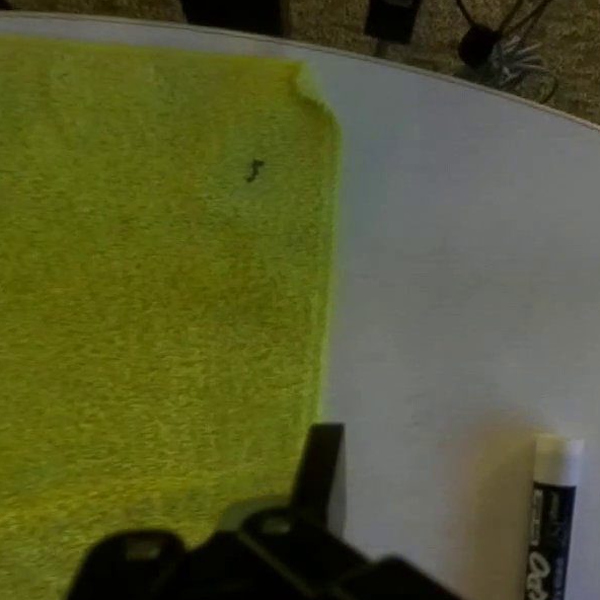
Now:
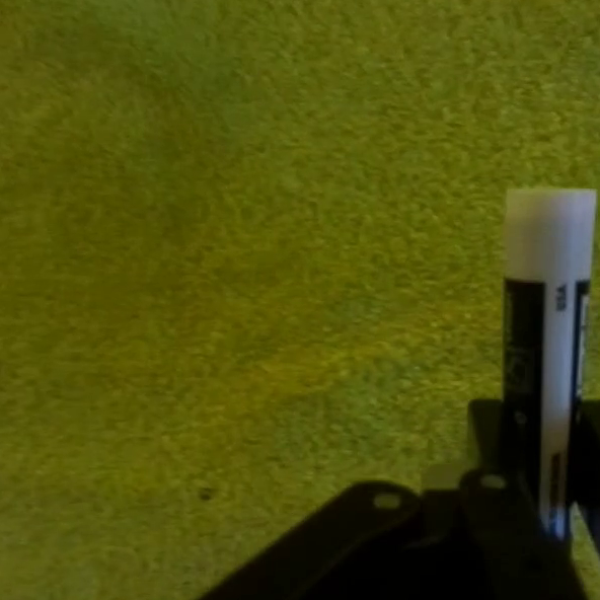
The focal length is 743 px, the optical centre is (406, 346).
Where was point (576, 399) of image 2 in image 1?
moved
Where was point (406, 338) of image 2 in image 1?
[68, 502]
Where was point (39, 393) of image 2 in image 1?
out of view
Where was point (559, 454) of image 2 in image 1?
moved
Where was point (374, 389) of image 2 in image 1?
[38, 542]
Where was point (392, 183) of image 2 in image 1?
[69, 387]
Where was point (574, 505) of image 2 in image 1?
moved
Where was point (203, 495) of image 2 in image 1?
out of view
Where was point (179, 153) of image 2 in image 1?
out of view
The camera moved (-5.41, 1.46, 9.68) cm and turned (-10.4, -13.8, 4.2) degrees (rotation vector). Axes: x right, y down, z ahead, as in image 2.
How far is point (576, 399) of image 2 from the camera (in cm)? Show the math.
Match in image 1: it moved, so can't triangulate
Depth ≈ 15.5 cm
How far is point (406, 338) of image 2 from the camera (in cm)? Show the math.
Match in image 1: (68, 502)
Lens distortion: small
Corrected for the turn = (68, 502) rotated by (10.4, 13.8, -4.2) degrees = (277, 374)
Shift in x = 277 − 406 = -129 px
Pixels from centre = 277 − 406 = -129 px
Depth = (focal length × move right − pixels from centre × move ahead) / shift = (743 × (-5.41) − (-129) × 9.68) / (-129) = (-4019.63 − (-1248.72)) / (-129) = -2770.91 / (-129) = 21.5 cm
